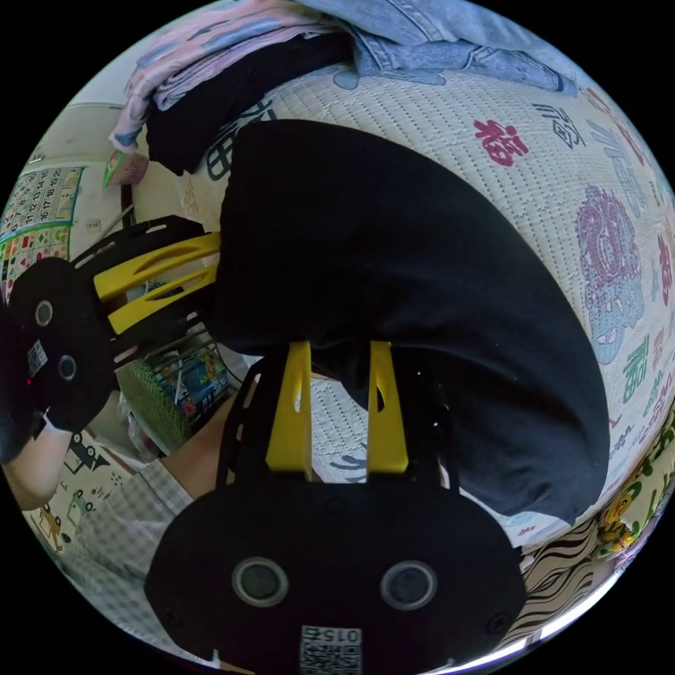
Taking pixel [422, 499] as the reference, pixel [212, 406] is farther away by thirty-one inches.
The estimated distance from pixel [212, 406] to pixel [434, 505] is forty-one inches.
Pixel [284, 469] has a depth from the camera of two inches.
